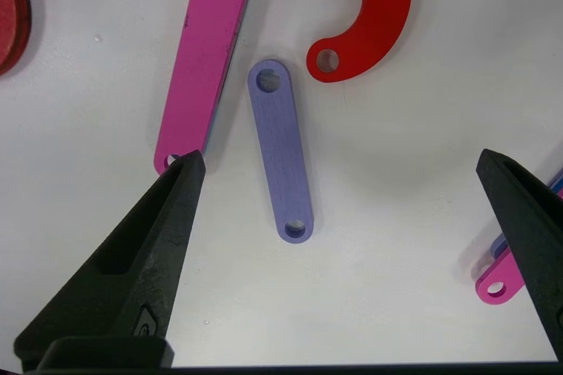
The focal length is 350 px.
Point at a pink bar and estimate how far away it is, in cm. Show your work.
Position in the image: (188, 85)
Endpoints: (172, 70), (223, 82)
Size in the image = sqrt((223 - 172)**2 + (82 - 70)**2) = 52 px
Real size ~ 2.1 cm
Distance = focal length * real size / size in the image = 350 * 2.1 / 52 = 14.1 cm
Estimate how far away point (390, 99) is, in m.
0.158
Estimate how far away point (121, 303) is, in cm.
6.9
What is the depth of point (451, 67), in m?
0.154
